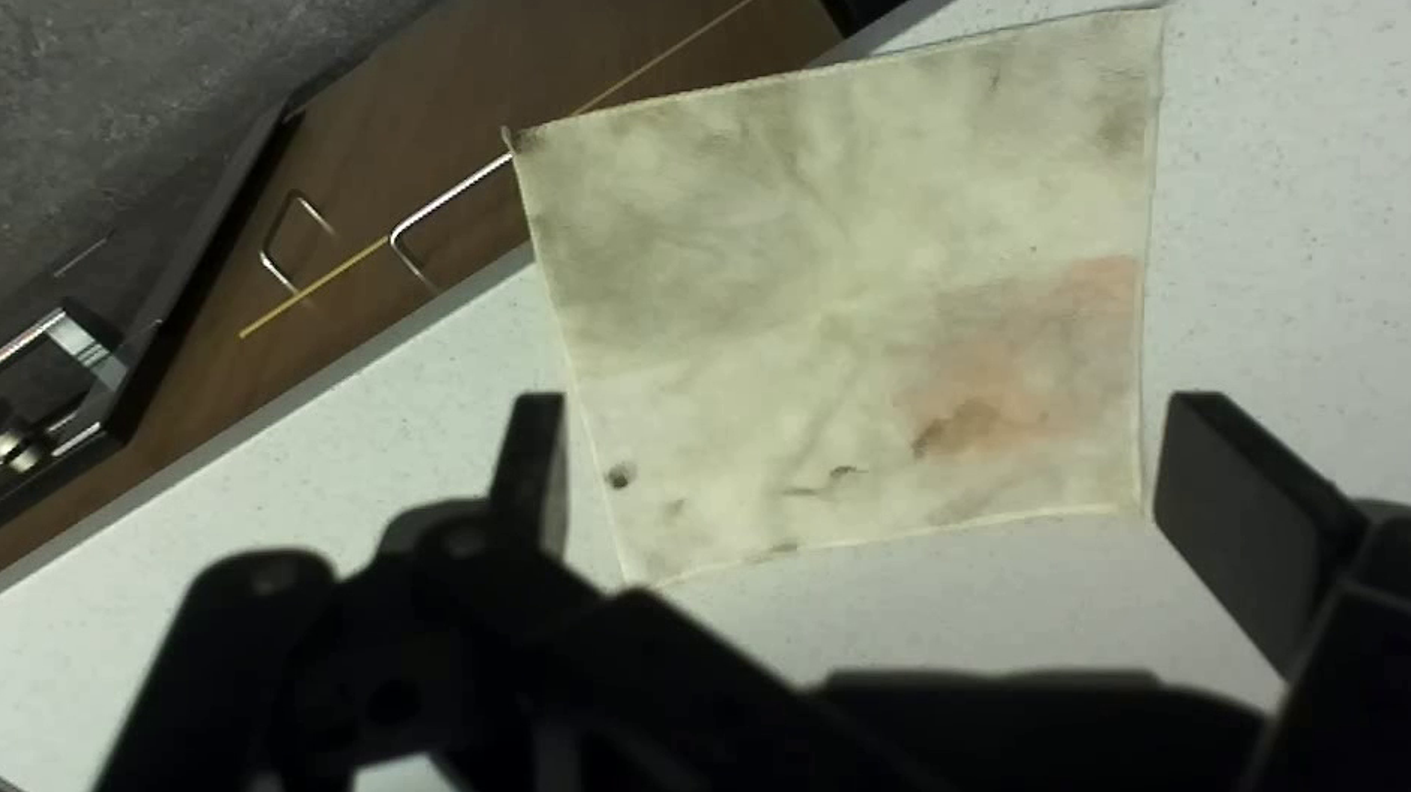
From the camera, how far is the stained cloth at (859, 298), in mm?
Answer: 546 mm, roughly.
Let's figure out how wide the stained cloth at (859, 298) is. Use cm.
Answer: Best guess: 28.9 cm.
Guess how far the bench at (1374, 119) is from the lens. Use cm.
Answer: I'd estimate 50.7 cm.
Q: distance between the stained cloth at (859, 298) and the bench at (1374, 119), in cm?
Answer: 24.7 cm
